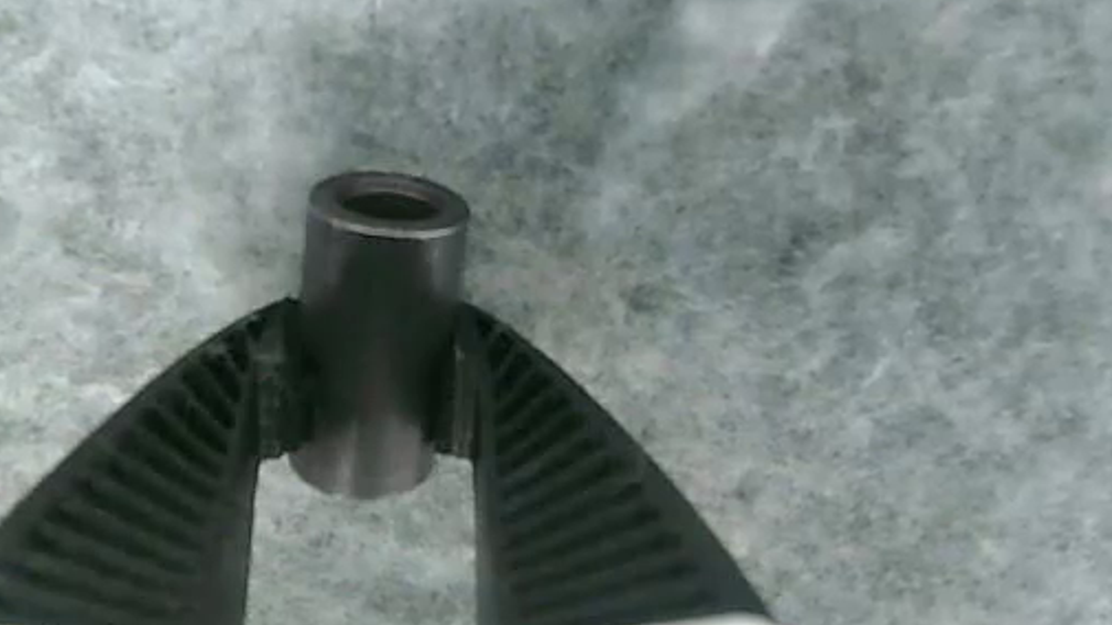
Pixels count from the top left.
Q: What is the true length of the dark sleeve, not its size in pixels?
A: 3.9 cm.
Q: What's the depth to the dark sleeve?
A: 10.8 cm.
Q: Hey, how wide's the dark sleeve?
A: 1.7 cm.
